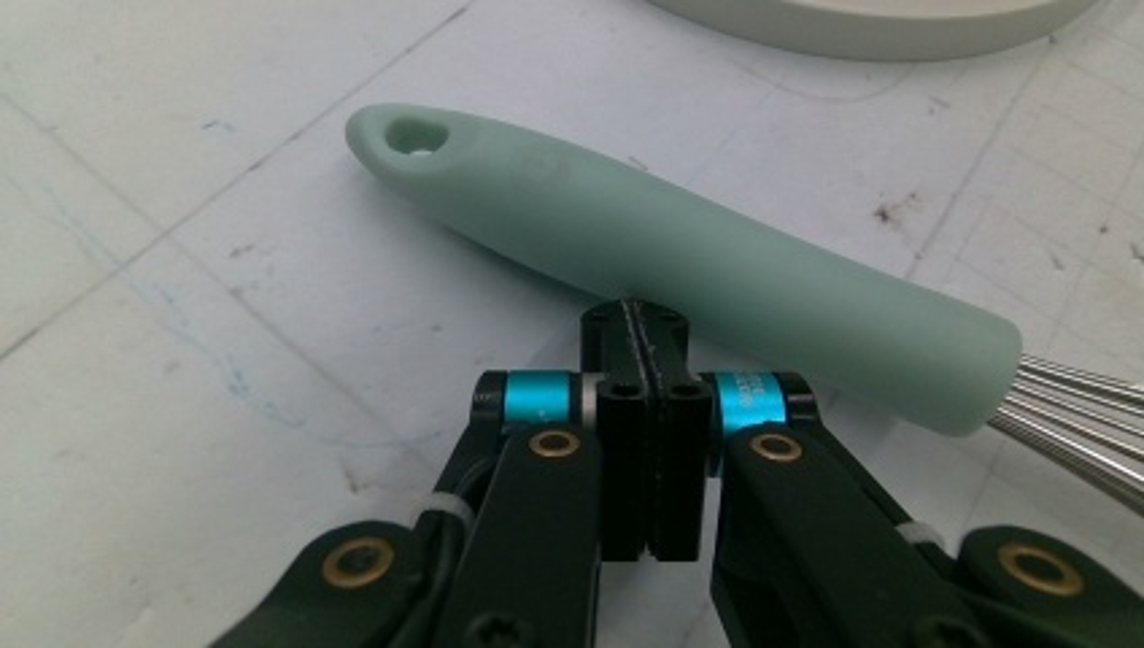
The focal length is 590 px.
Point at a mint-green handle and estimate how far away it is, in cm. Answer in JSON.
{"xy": [603, 225], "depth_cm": 10.8}
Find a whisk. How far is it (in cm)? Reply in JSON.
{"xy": [1067, 409], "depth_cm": 9.9}
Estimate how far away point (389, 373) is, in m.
0.113
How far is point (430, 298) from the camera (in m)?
0.119
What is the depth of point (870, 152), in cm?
14.1
